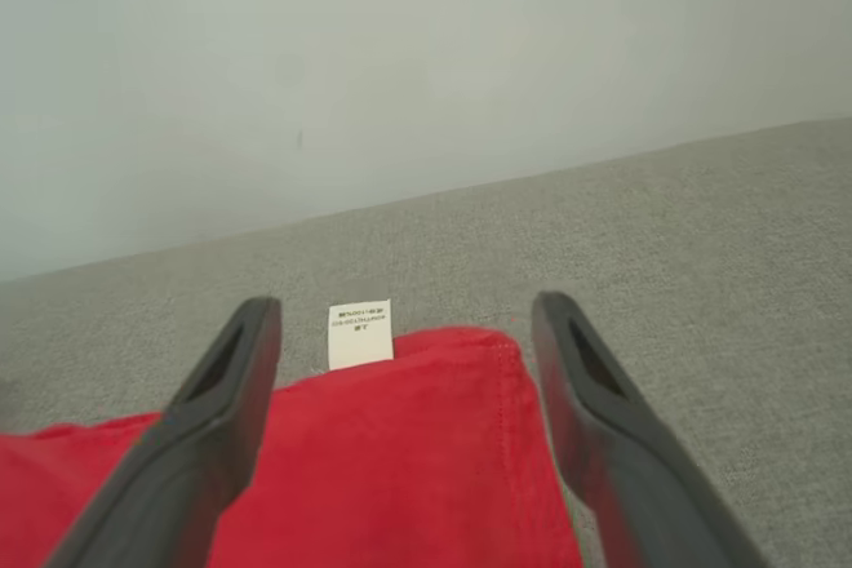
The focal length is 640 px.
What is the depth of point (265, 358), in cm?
9.8
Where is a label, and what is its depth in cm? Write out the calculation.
Pixel: (362, 331)
Edge pixels: (328, 338), (391, 331)
Apparent size = √((391 − 328)² + (338 − 331)²) = 63 px
Physical size ≈ 2.5 cm
Distance = focal length × physical size ÷ apparent size = 640 × 2.5 ÷ 63 = 25.4 cm
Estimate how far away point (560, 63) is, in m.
0.52
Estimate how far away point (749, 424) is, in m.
0.21
